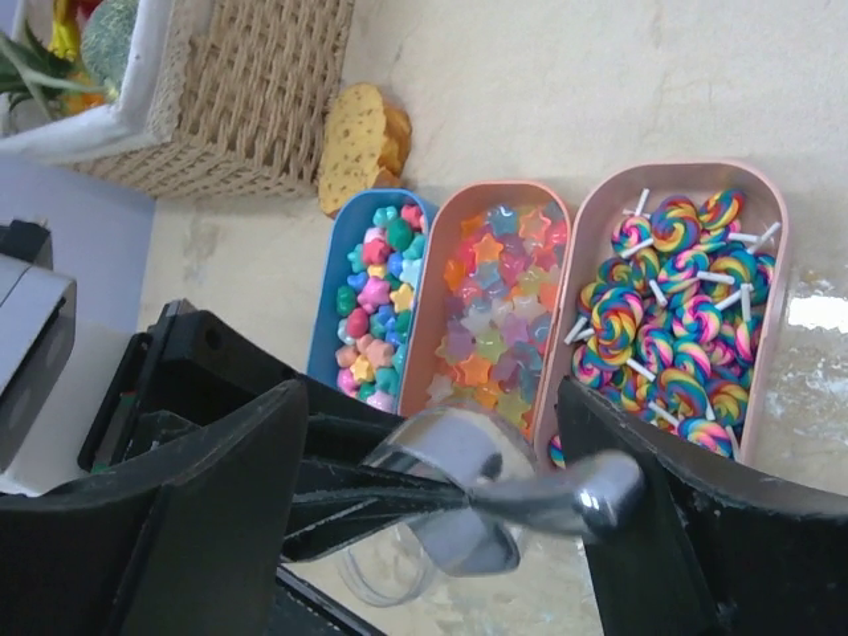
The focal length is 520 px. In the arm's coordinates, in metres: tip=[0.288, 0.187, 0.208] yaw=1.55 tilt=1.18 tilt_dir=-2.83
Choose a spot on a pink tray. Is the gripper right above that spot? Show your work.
Pink tray: at (696, 179)
Spot straight below the gripper: (642, 406)
Gap right in the picture: about 0.045 m
Gap up in the picture: about 0.113 m
Picture right, in the arm's axes = (cos(yaw), sin(yaw)) = (cos(1.55), sin(1.55)) = (0.021, 1.000)
Picture up, in the arm's axes = (-sin(yaw), cos(yaw)) = (-1.000, 0.021)
Move = gap right * picture right + gap up * picture up = 0.045 * (0.021, 1.000) + 0.113 * (-1.000, 0.021) = (-0.112, 0.047) m
Goal = tip + move = (0.288, 0.187) + (-0.112, 0.047) = (0.176, 0.234) m
Distance to move = sqrt((-0.112)^2 + 0.047^2) = 0.121 m
Lined up (within 0.02 m)? 0.121 >= 0.02, so no
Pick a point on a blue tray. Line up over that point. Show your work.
Blue tray: at (351, 224)
Spot straight below the gripper: (642, 406)
Gap right in the picture: about -0.204 m
Gap up in the picture: about 0.148 m
Picture right, in the arm's axes = (cos(yaw), sin(yaw)) = (cos(1.55), sin(1.55)) = (0.021, 1.000)
Picture up, in the arm's axes = (-sin(yaw), cos(yaw)) = (-1.000, 0.021)
Move = gap right * picture right + gap up * picture up = -0.204 * (0.021, 1.000) + 0.148 * (-1.000, 0.021) = (-0.152, -0.201) m
Goal = tip + move = (0.288, 0.187) + (-0.152, -0.201) = (0.136, -0.014) m
Distance to move = sqrt((-0.152)^2 + (-0.201)^2) = 0.252 m
Lined up before moving (within 0.02 m)? 0.252 >= 0.02, so no
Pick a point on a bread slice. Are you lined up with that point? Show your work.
Bread slice: at (369, 131)
Spot straight below the gripper: (642, 406)
Gap right in the picture: about -0.191 m
Gap up in the picture: about 0.225 m
Picture right, in the arm's axes = (cos(yaw), sin(yaw)) = (cos(1.55), sin(1.55)) = (0.021, 1.000)
Picture up, in the arm's axes = (-sin(yaw), cos(yaw)) = (-1.000, 0.021)
Move = gap right * picture right + gap up * picture up = -0.191 * (0.021, 1.000) + 0.225 * (-1.000, 0.021) = (-0.229, -0.186) m
Goal = tip + move = (0.288, 0.187) + (-0.229, -0.186) = (0.059, 0.001) m
Distance to move = sqrt((-0.229)^2 + (-0.186)^2) = 0.295 m
Lined up (within 0.02 m)? 0.295 >= 0.02, so no
